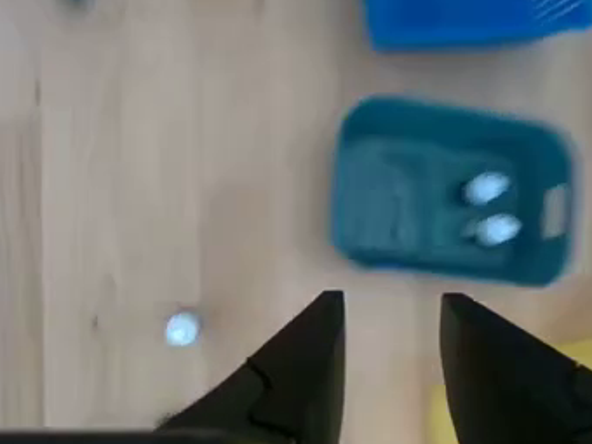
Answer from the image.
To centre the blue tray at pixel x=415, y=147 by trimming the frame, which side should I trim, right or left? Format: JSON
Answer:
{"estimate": "left"}
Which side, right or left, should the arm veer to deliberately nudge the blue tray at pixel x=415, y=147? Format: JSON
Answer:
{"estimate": "right"}
